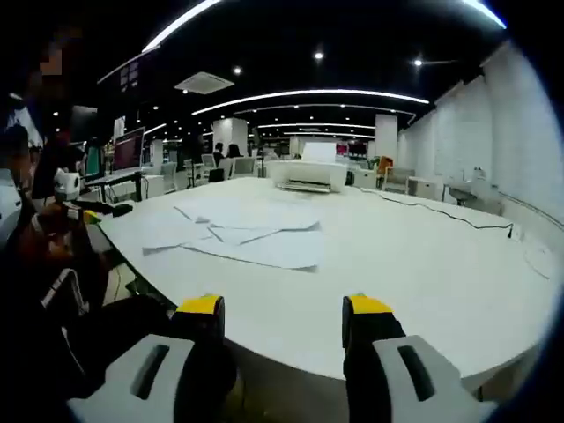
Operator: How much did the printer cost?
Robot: The photo can't show what the printer cost, so I can't tell.
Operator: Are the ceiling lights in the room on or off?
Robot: on
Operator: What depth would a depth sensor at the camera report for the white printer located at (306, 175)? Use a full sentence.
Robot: Seen from the camera, the white printer located at (306, 175) lies at a depth of 98.6 centimetres.
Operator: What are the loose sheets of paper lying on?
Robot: the white table
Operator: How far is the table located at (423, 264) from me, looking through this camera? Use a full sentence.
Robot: The table located at (423, 264) is at a depth of 27.5 centimetres.
